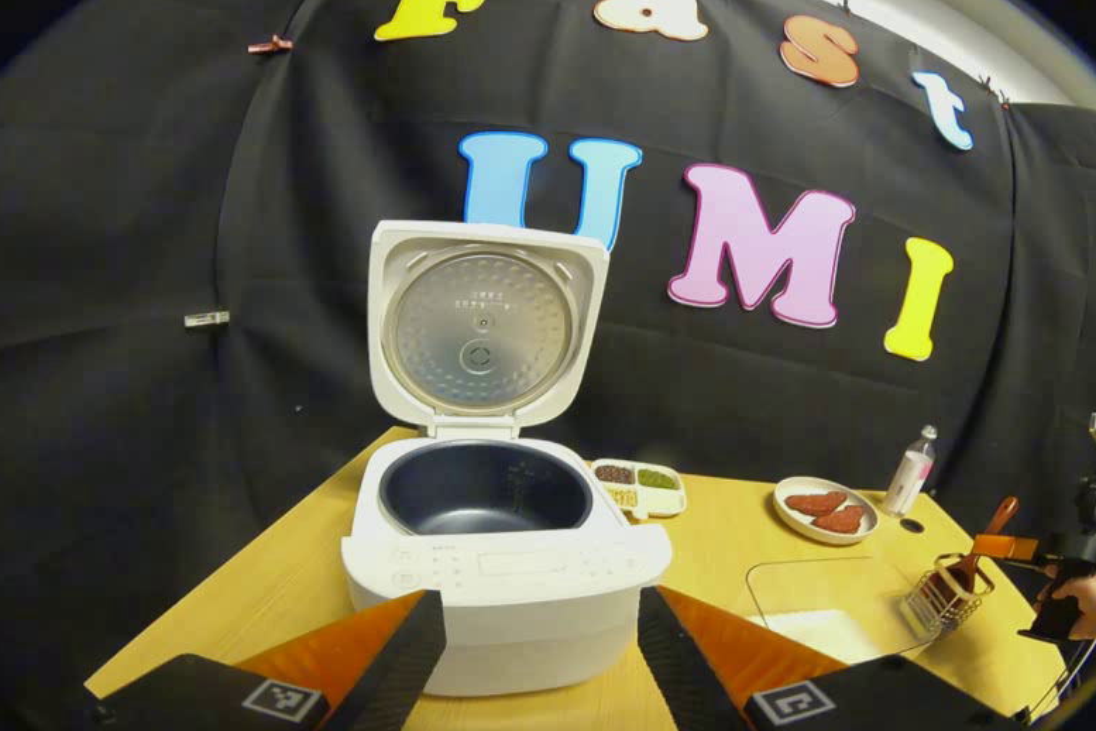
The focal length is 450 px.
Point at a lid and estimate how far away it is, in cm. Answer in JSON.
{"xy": [481, 288], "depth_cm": 41.9}
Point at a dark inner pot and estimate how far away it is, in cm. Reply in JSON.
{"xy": [474, 486], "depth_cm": 51.1}
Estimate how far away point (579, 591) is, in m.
0.235
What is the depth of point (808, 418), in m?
0.798
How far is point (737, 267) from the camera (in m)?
0.724
